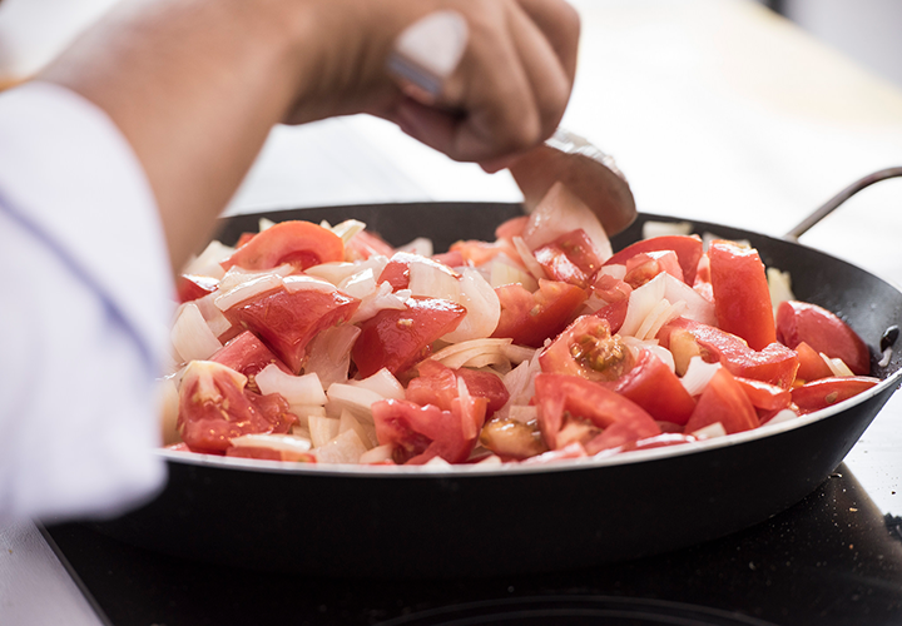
the chopped tomato located at (737, 353) camera distance (millimetres) ... 488
farther from viewpoint the pile of chopped vegetables vs point (162, 83) ... pile of chopped vegetables
farther item, point (234, 28) vs point (331, 303) ... point (331, 303)
the tomato flesh located at (822, 334) ↔ the pile of chopped vegetables located at (489, 346) distance (millimetres) ... 160
the tomato flesh located at (822, 334) depth (millimetres) ... 557
estimated 3D distance, point (699, 347) to the chopped tomato located at (737, 353) (millimetres) ... 15
camera depth of point (699, 347) (millimetres) ... 490
